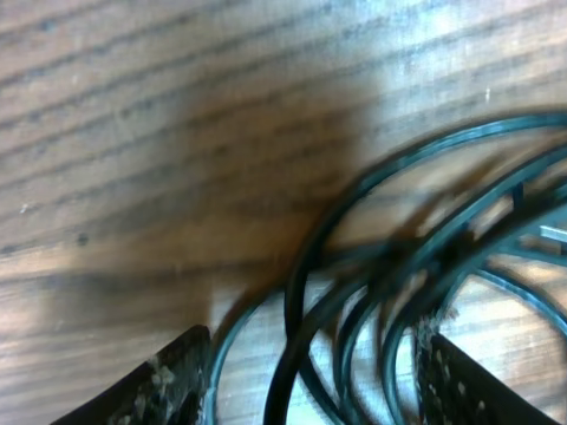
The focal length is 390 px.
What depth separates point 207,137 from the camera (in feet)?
0.289

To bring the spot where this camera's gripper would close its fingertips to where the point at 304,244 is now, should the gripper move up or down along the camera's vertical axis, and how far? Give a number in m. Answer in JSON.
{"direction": "up", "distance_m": 0.026}

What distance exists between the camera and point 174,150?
0.292 ft

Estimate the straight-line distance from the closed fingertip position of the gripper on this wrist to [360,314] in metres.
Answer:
0.014

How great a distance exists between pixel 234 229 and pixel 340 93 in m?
0.040

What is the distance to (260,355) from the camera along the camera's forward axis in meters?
0.105

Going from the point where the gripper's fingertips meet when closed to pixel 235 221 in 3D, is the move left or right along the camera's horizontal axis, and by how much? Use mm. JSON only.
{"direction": "left", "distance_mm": 20}

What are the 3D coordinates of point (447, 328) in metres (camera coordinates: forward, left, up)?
(0.101, -0.045, -0.032)

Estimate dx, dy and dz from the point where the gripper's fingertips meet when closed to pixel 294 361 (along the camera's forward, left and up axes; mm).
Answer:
(7, 5, -6)

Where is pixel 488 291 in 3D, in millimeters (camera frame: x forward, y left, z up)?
(97, -55, -21)

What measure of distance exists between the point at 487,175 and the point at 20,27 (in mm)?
106

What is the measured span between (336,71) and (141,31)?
41mm

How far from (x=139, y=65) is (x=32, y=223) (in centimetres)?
4.5

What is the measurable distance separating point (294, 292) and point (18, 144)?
0.071 meters

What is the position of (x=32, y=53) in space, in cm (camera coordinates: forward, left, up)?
(8.4, 5.2, 3.3)

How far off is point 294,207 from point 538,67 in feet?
0.210

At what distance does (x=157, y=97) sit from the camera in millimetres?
86

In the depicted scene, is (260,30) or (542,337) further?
(542,337)

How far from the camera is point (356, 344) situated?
0.338ft

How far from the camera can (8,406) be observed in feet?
0.365

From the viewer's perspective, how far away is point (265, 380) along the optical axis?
0.107 metres

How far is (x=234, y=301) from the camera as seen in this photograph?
10.0cm

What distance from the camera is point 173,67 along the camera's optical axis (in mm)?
84

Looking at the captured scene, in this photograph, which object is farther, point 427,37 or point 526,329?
point 526,329
